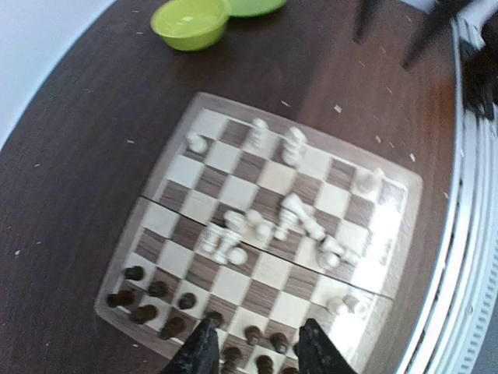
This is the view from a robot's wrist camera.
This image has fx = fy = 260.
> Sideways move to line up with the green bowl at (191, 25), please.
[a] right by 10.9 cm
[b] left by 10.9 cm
b
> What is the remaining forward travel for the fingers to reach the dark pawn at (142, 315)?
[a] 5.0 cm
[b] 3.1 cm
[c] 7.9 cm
c
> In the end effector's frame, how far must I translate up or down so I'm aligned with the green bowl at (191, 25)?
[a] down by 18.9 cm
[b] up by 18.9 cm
b
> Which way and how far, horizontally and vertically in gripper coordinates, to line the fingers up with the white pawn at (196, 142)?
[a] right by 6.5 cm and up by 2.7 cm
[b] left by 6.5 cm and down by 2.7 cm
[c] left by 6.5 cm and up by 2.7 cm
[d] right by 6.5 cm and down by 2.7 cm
c
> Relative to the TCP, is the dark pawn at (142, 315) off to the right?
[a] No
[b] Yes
a
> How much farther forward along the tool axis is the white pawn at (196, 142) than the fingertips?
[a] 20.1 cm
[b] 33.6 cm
a
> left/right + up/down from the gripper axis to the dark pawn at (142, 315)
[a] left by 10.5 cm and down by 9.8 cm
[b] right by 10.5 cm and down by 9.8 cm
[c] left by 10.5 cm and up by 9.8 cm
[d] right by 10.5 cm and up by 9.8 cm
a
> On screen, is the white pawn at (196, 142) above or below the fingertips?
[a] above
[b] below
a
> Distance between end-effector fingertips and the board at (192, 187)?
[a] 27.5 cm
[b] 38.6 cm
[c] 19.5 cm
c
